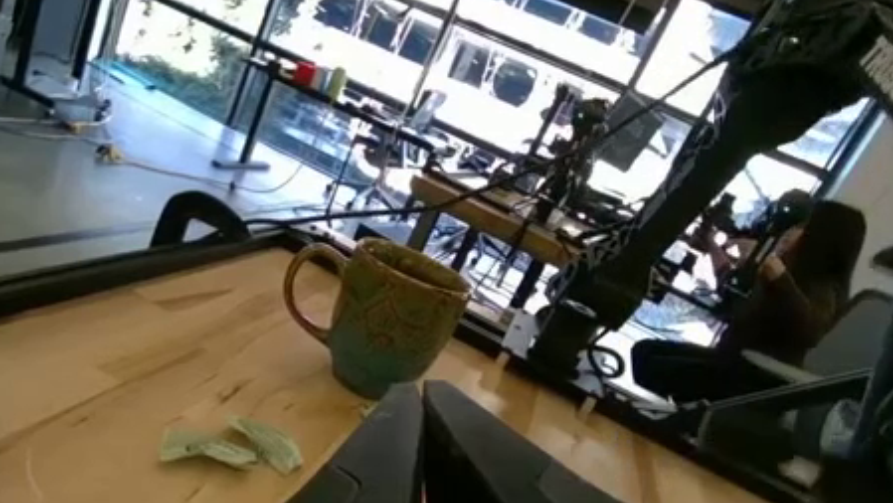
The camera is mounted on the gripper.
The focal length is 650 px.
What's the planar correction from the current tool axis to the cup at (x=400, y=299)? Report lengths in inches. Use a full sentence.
Aligning the claw with the cup at (x=400, y=299) in the end effector's frame takes 0.5 in to the right and 4.5 in down.
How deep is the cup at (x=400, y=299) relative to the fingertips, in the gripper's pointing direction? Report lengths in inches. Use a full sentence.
Projected onto the approach axis, the distance from the fingertips to the cup at (x=400, y=299) comes to 14.7 in.
